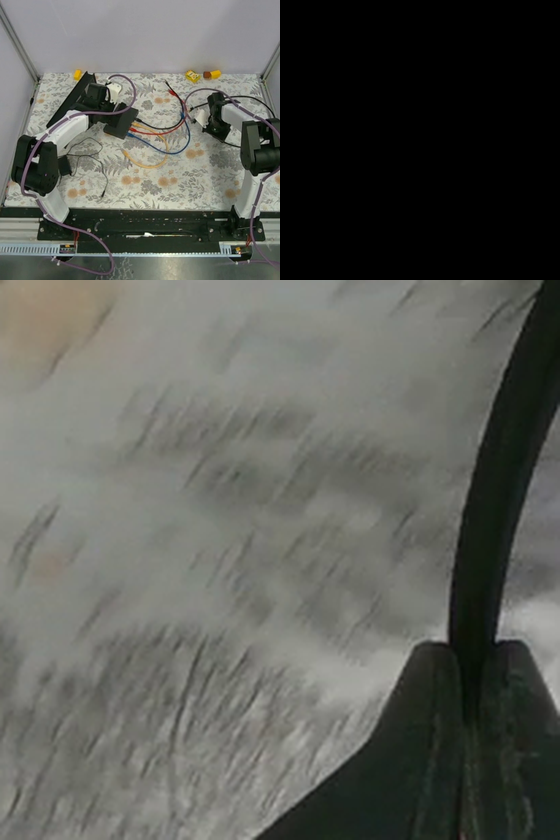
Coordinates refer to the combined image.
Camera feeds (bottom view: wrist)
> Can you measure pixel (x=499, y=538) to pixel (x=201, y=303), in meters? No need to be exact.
about 0.04 m
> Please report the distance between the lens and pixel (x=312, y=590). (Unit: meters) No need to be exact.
about 0.15 m
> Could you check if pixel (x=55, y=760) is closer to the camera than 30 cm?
yes
